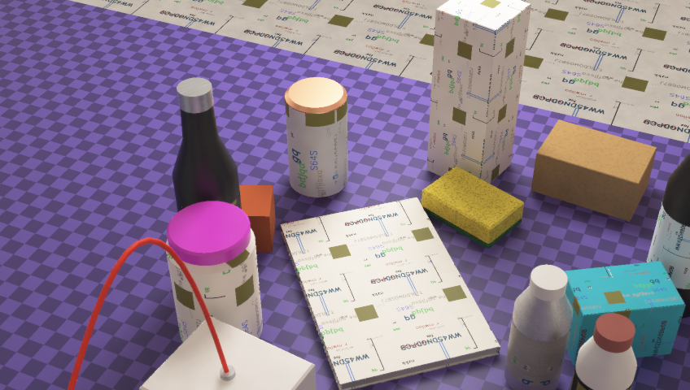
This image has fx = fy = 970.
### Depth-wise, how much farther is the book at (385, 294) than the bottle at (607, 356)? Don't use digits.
nineteen centimetres

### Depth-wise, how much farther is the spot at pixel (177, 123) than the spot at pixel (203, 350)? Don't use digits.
thirty-eight centimetres

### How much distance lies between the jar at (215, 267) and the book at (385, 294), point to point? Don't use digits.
twenty centimetres

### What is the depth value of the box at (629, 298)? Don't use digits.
eighty-six centimetres

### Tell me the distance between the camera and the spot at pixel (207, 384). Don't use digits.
seventy-eight centimetres

